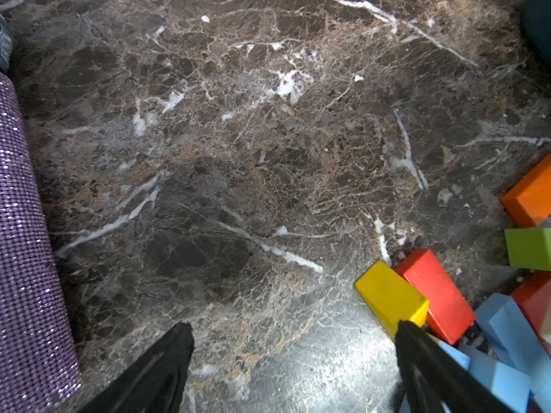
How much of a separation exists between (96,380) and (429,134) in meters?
0.30

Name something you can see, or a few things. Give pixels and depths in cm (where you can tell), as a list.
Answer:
- red block (434, 293): 16.4 cm
- purple glitter microphone (9, 232)
- yellow block (389, 297): 15.9 cm

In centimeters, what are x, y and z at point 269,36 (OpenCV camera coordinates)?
(-0.4, -13.4, 19.3)

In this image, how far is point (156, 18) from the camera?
0.610ft

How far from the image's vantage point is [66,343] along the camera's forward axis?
0.460 ft

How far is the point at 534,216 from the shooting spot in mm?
180

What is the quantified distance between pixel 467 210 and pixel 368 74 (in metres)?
0.14

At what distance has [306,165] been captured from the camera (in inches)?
7.19

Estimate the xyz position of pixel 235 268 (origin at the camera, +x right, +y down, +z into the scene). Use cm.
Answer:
(-2.8, 4.2, 16.9)

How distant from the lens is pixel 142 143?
0.570 ft

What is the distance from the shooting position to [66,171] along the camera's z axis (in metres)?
0.17

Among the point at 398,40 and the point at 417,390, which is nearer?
the point at 417,390

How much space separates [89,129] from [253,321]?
0.17 meters

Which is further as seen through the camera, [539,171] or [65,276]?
[539,171]

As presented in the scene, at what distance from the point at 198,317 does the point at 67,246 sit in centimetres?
9.5

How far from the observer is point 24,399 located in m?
0.12

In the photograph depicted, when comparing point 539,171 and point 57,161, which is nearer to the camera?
point 57,161

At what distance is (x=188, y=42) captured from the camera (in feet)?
0.61
